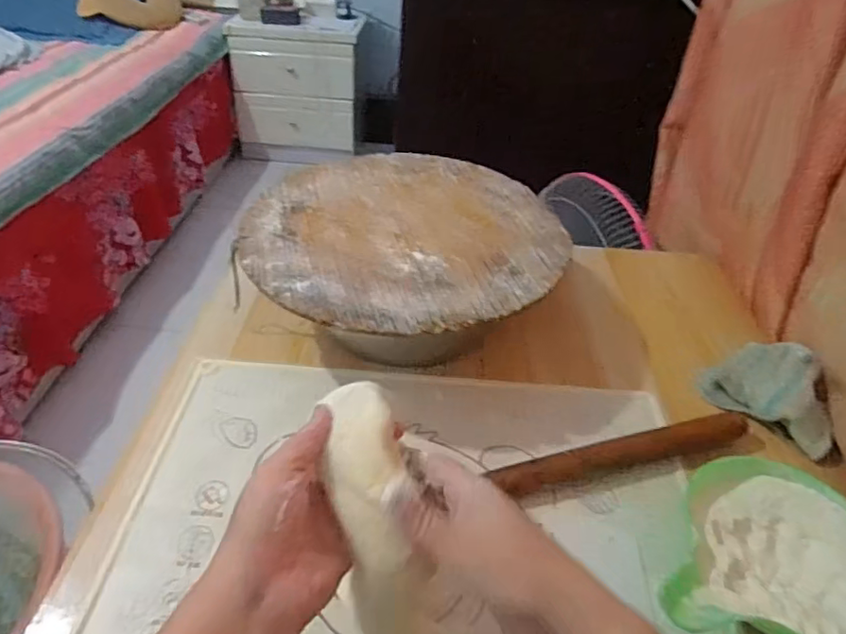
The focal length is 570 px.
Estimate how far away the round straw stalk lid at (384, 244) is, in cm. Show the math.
Opposite edges: (236, 244), (572, 244)
Real span ≈ 38.6 cm
Span in the image = 572 − 236 = 336 px
Distance from the camera = focal length × real span / span in the image = 570 × 38.6 / 336 = 65.5 cm
